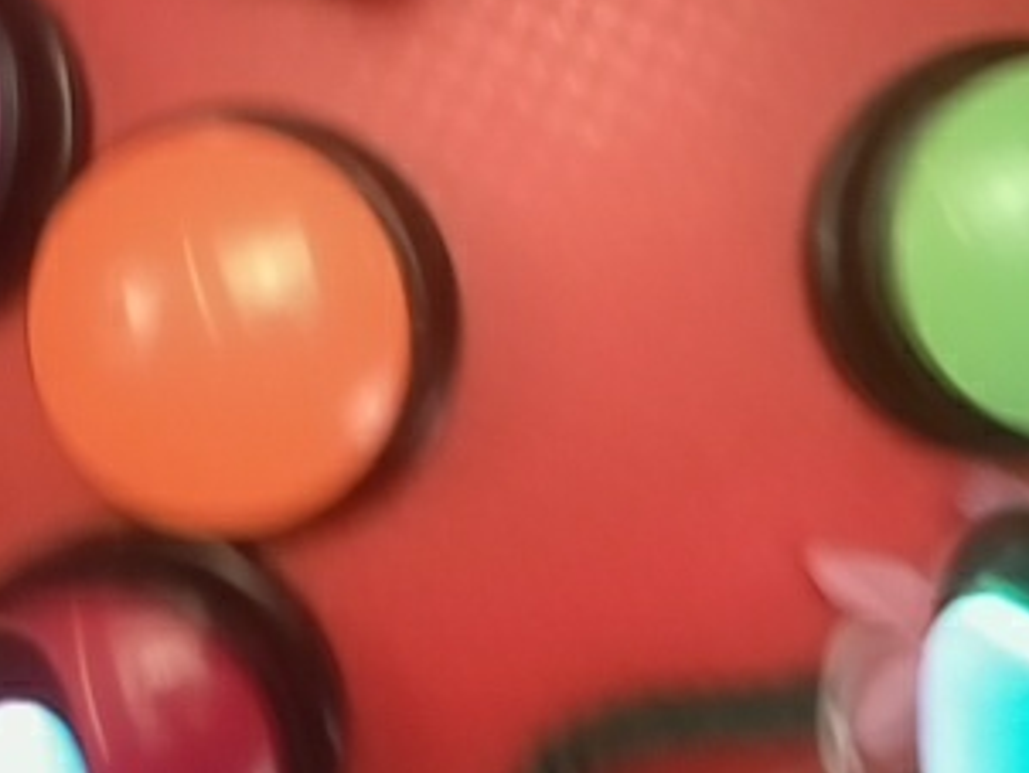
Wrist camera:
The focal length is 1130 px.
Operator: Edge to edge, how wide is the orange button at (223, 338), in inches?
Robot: 2.8 inches
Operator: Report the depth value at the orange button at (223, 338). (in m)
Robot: I'd say 0.205 metres.
